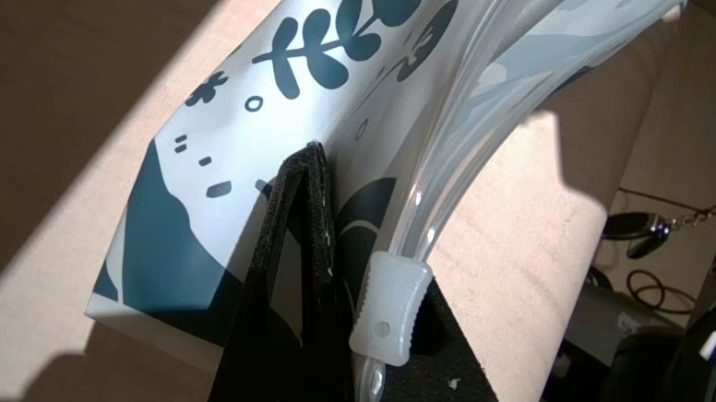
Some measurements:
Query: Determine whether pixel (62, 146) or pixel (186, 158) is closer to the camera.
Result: pixel (186, 158)
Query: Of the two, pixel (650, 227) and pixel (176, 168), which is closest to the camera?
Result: pixel (176, 168)
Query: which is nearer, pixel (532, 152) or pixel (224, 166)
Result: pixel (224, 166)
